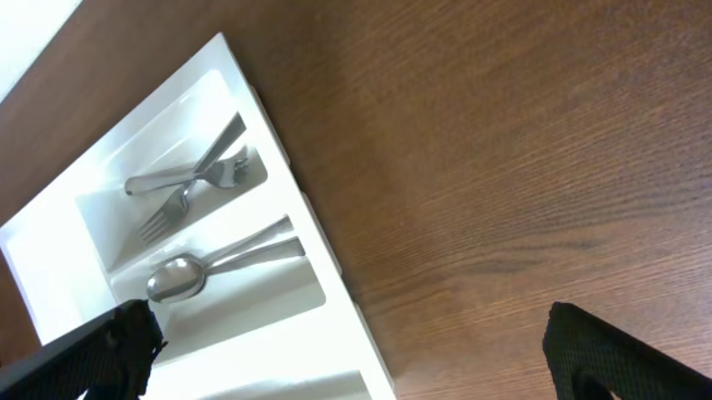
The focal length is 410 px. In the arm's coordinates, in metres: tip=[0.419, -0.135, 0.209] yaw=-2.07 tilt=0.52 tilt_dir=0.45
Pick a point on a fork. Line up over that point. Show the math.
Fork: pixel (172, 211)
Going straight down, the gripper lands at: (479, 183)
Error right in the image ≈ -0.298 m
Error up in the image ≈ -0.050 m
Image right, in the arm's axes = (cos(yaw), sin(yaw)) = (cos(-2.07), sin(-2.07)) = (-0.479, -0.878)
Image up, in the arm's axes = (-sin(yaw), cos(yaw)) = (0.878, -0.479)
Move = error right · image right + error up · image up = -0.298 · (-0.479, -0.878) + (-0.050) · (0.878, -0.479) = (0.099, 0.286) m
New position = tip + move = (0.419, -0.135) + (0.099, 0.286) = (0.518, 0.151) m
Distance to move = √(0.099² + 0.286²) = 0.303 m
Lined up to begin with (within 0.02 m)? 0.303 ≥ 0.02, so no
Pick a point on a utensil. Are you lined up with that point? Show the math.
Utensil: pixel (212, 170)
Going straight down, the gripper lands at: (479, 183)
Error right in the image ≈ -0.238 m
Error up in the image ≈ -0.004 m
Image right, in the arm's axes = (cos(yaw), sin(yaw)) = (cos(-2.07), sin(-2.07)) = (-0.479, -0.878)
Image up, in the arm's axes = (-sin(yaw), cos(yaw)) = (0.878, -0.479)
Move = error right · image right + error up · image up = -0.238 · (-0.479, -0.878) + (-0.004) · (0.878, -0.479) = (0.110, 0.211) m
New position = tip + move = (0.419, -0.135) + (0.110, 0.211) = (0.529, 0.076) m
Distance to move = √(0.110² + 0.211²) = 0.238 m
Lined up (within 0.02 m)? 0.238 ≥ 0.02, so no
